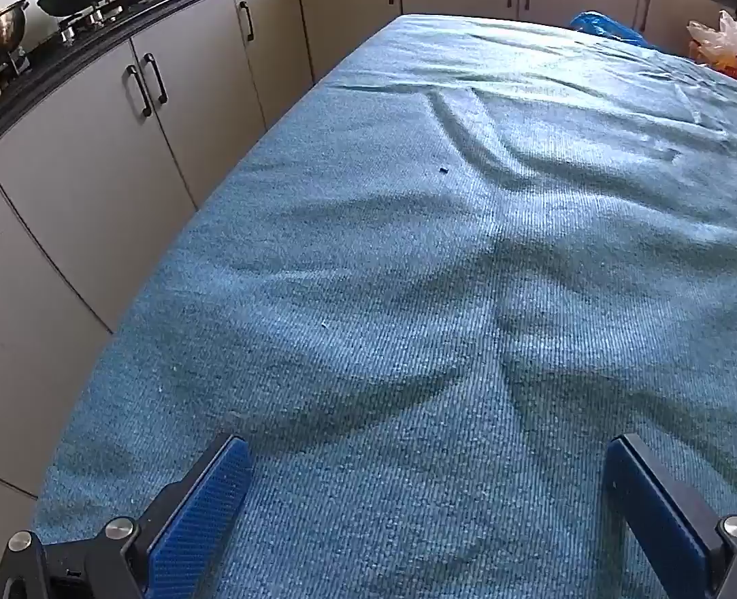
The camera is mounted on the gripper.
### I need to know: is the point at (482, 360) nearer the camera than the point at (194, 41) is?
yep

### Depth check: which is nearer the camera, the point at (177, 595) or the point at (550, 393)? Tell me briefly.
Should be the point at (177, 595).

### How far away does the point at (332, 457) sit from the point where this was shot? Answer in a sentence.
Its depth is about 111 millimetres.

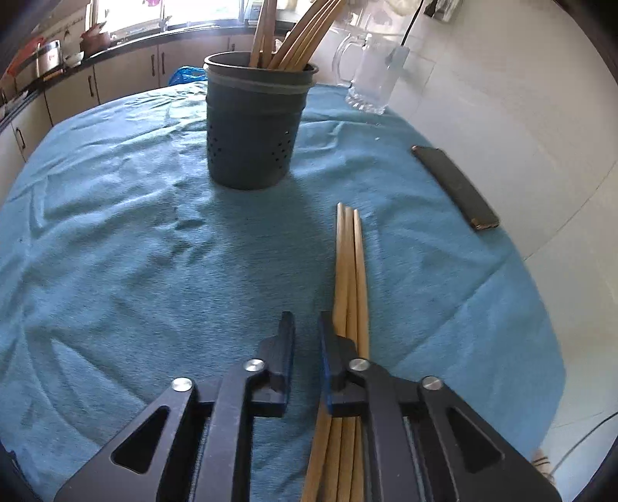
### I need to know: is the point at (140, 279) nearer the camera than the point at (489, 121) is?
yep

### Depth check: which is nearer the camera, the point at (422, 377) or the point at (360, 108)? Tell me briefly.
Should be the point at (422, 377).

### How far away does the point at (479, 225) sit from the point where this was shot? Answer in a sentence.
Its depth is about 236 millimetres.

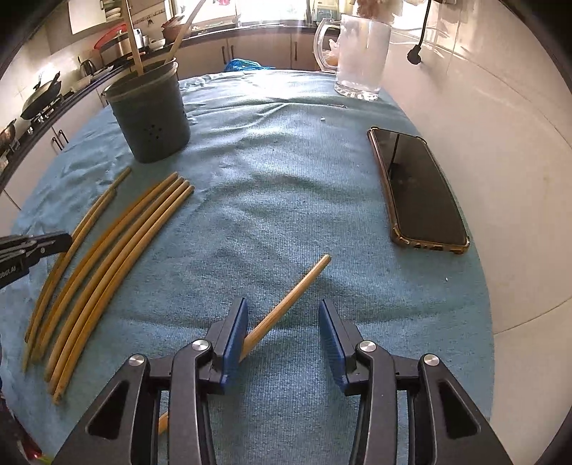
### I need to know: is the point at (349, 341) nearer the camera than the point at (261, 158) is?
yep

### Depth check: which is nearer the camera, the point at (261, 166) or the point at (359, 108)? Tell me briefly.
Should be the point at (261, 166).

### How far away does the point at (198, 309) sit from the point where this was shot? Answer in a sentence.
Its depth is about 125 millimetres.

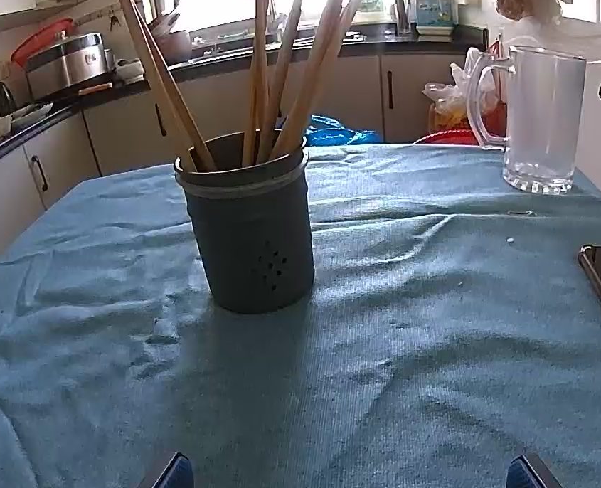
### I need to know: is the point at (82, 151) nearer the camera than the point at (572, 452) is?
nope

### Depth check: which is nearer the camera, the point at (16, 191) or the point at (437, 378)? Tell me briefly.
Should be the point at (437, 378).

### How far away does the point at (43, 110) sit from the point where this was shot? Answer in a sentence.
Its depth is about 1313 millimetres.

